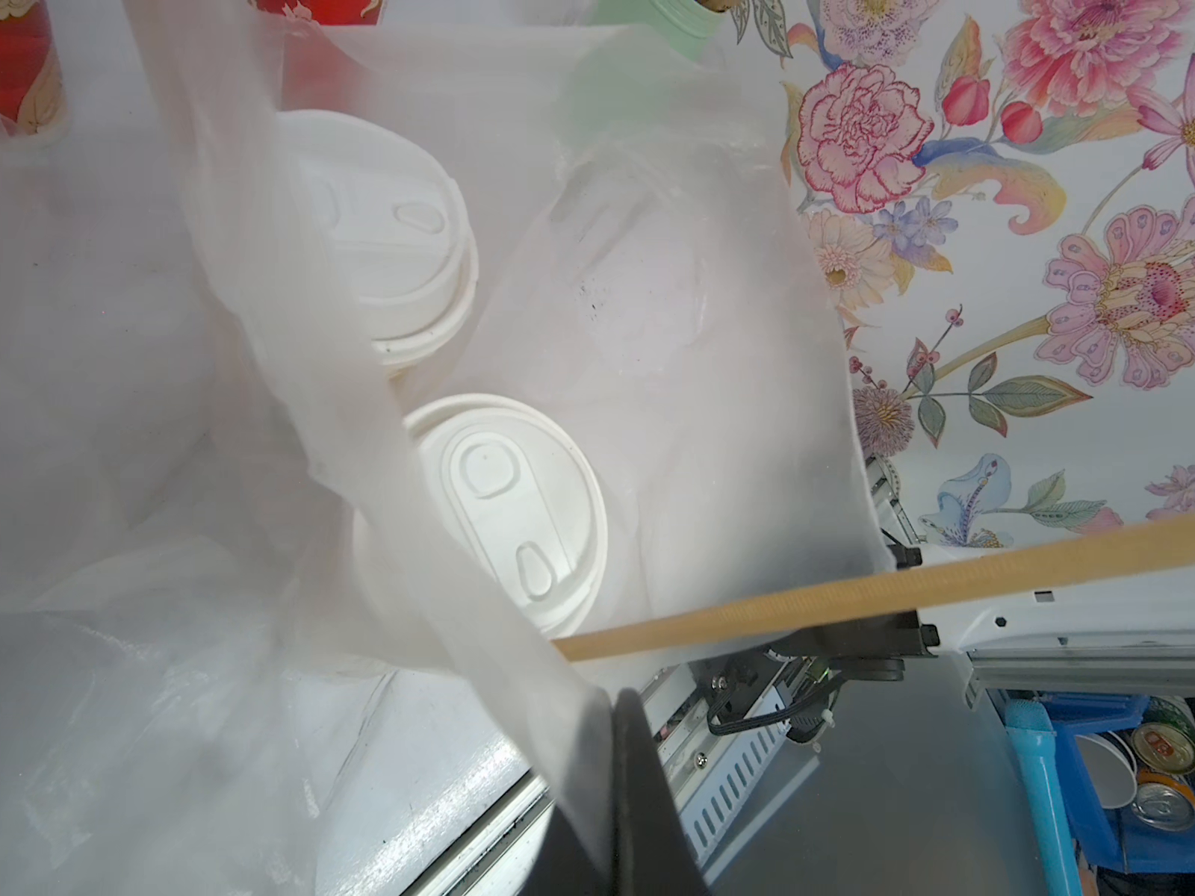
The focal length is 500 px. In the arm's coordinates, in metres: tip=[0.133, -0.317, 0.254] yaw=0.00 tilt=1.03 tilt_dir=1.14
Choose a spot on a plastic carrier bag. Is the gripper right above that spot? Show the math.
Plastic carrier bag: pixel (146, 567)
Spot straight below the gripper: (369, 695)
Offset right in the picture: about -0.111 m
Offset up in the picture: about 0.055 m
Picture right, in the arm's axes = (cos(yaw), sin(yaw)) = (cos(0.00), sin(0.00)) = (1.000, 0.000)
Picture up, in the arm's axes = (-sin(yaw), cos(yaw)) = (0.000, 1.000)
Move = offset right * picture right + offset up * picture up = -0.111 * (1.000, 0.000) + 0.055 * (0.000, 1.000) = (-0.111, 0.055) m
New position = tip + move = (0.133, -0.317) + (-0.111, 0.055) = (0.022, -0.262) m
Distance to move = sqrt((-0.111)^2 + 0.055^2) = 0.124 m
Lined up (within 0.02 m)? 0.124 >= 0.02, so no
